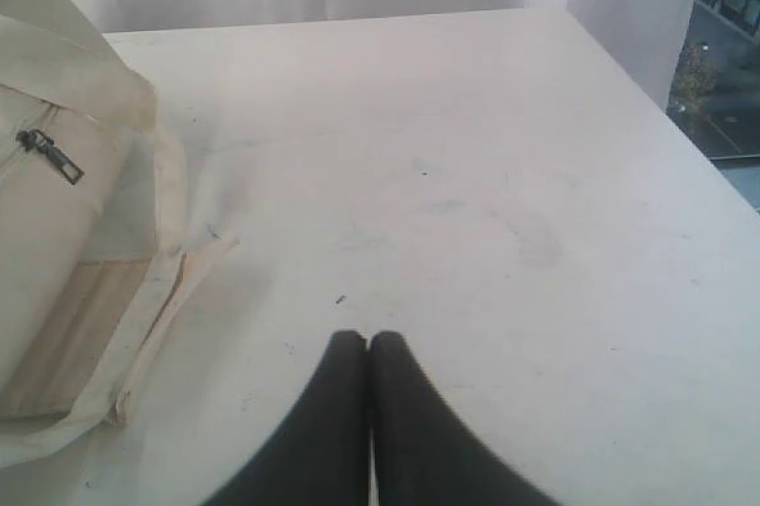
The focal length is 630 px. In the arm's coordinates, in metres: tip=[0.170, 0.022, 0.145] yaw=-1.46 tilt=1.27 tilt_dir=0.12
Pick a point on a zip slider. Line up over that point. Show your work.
Zip slider: pixel (32, 139)
Going straight down, the gripper lands: below the image
Error right in the image ≈ -0.149 m
Error up in the image ≈ 0.179 m
Image right, in the arm's axes = (cos(yaw), sin(yaw)) = (cos(-1.46), sin(-1.46)) = (0.111, -0.994)
Image up, in the arm's axes = (-sin(yaw), cos(yaw)) = (0.994, 0.111)
Move = error right * image right + error up * image up = -0.149 * (0.111, -0.994) + 0.179 * (0.994, 0.111) = (0.161, 0.168) m
Target = tip + move = (0.170, 0.022) + (0.161, 0.168) = (0.331, 0.190) m
Length of the move = sqrt(0.161^2 + 0.168^2) = 0.233 m
Lined up before moving (within 0.02 m)? 0.233 >= 0.02, so no
